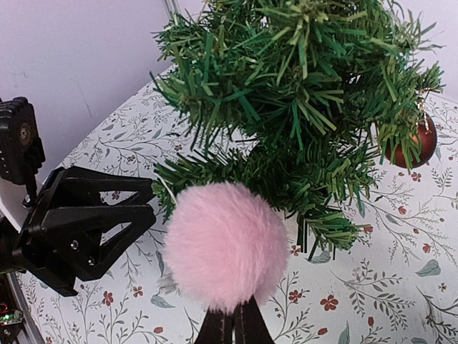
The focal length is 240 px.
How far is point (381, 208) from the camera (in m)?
0.248
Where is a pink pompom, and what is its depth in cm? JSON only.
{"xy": [226, 256], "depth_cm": 7.3}
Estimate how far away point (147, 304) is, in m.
0.238
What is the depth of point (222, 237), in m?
0.076
